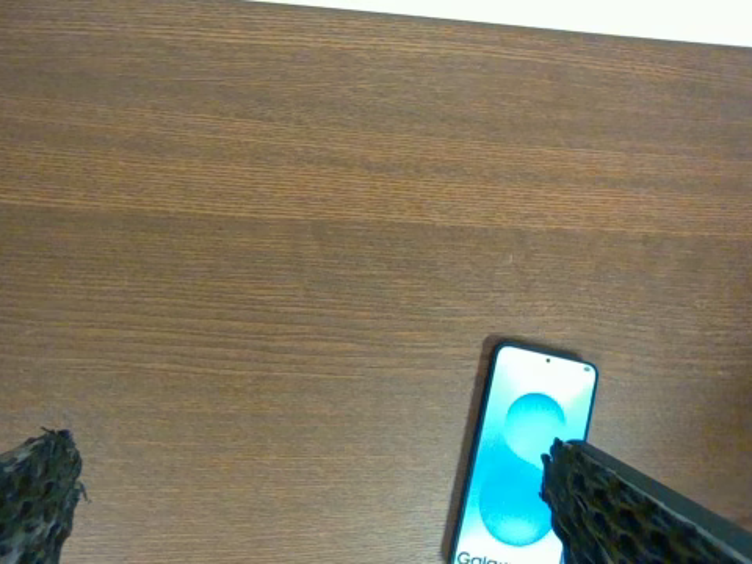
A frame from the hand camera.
Distance, please: fingertips to the phone. Answer: About 11.7in
